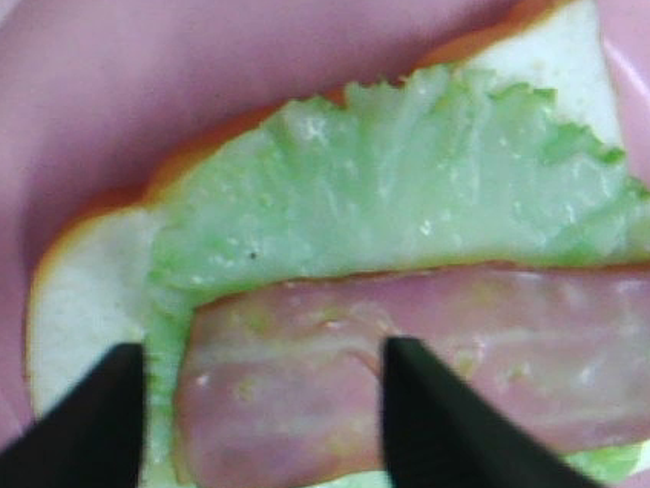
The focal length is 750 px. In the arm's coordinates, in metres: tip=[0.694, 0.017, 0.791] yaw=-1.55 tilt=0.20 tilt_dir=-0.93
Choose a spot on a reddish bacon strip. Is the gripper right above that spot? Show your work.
Reddish bacon strip: at (633, 352)
Spot straight below the gripper: (238, 335)
Error right in the picture: about 0.082 m
Error up in the picture: about -0.008 m
Picture right, in the arm's axes = (cos(yaw), sin(yaw)) = (cos(-1.55), sin(-1.55)) = (0.021, -1.000)
Picture up, in the arm's axes = (-sin(yaw), cos(yaw)) = (1.000, 0.021)
Move = error right * picture right + error up * picture up = 0.082 * (0.021, -1.000) + (-0.008) * (1.000, 0.021) = (-0.006, -0.082) m
Target = tip + move = (0.694, 0.017) + (-0.006, -0.082) = (0.688, -0.065) m
Distance to move = sqrt((-0.006)^2 + (-0.082)^2) = 0.082 m
Lined up (within 0.02 m)? 0.082 >= 0.02, so no
